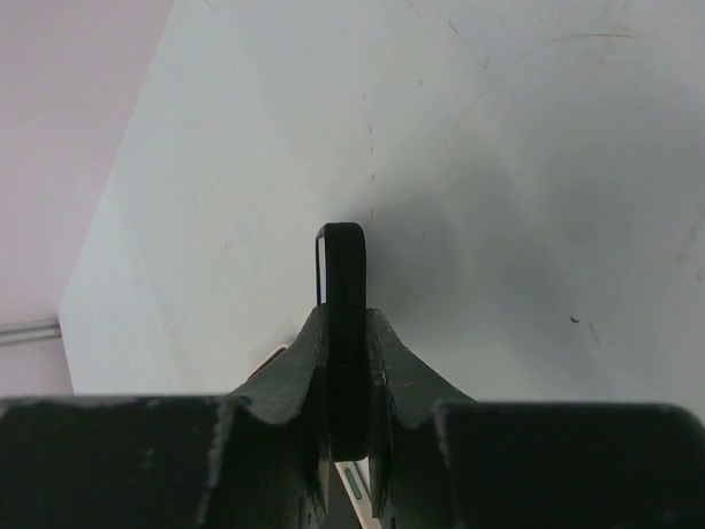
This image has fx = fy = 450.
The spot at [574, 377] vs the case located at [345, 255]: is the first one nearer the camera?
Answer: no
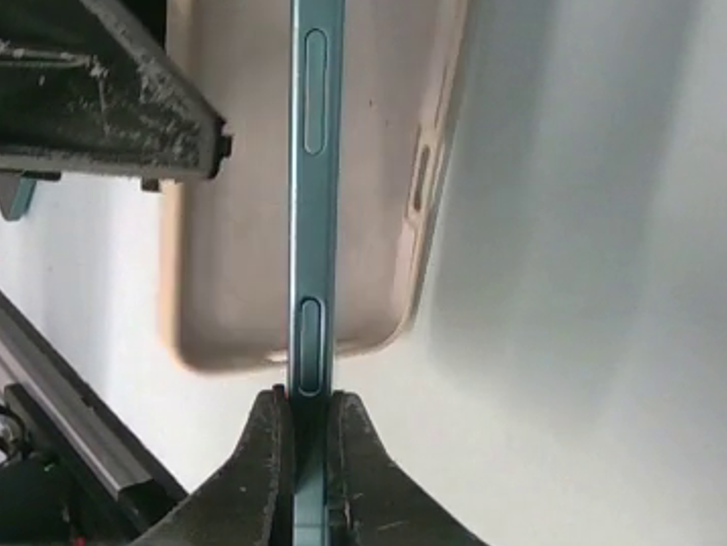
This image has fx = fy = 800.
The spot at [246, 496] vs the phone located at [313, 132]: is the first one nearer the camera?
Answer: yes
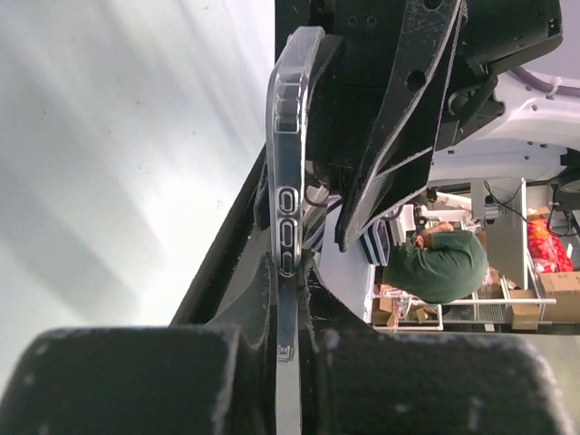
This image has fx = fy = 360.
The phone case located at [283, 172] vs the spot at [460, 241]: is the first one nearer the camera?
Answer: yes
